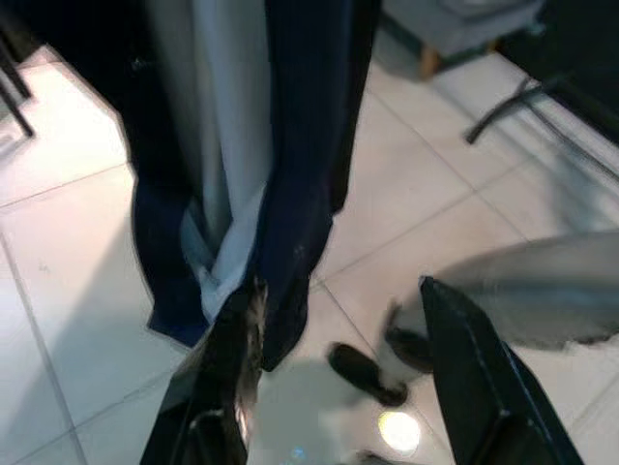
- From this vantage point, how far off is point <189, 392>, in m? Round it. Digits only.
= 0.07
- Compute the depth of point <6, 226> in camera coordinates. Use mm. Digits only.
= 839
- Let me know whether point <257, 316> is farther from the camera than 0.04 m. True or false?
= True
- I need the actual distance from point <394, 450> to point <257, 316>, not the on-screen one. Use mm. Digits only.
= 749
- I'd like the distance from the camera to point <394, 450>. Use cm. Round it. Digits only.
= 72
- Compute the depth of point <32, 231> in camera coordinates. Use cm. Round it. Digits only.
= 84
